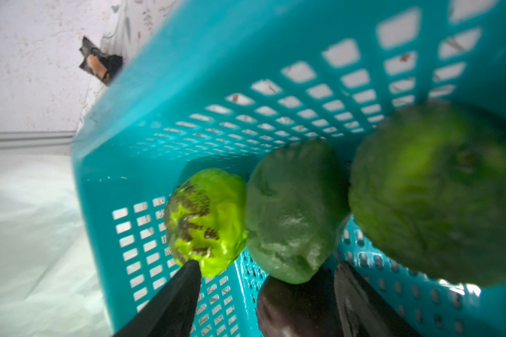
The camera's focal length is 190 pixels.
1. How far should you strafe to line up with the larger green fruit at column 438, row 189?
right by 5 cm
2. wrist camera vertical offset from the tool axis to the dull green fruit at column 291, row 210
up by 3 cm
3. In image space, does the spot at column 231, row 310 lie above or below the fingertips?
below
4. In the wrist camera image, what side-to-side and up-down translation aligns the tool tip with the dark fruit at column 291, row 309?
right by 1 cm, then down by 3 cm
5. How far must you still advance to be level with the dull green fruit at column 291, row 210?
1 cm
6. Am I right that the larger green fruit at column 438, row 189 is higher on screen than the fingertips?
yes
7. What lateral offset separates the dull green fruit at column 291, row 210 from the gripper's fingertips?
right by 1 cm
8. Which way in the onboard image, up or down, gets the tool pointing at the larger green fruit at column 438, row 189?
up
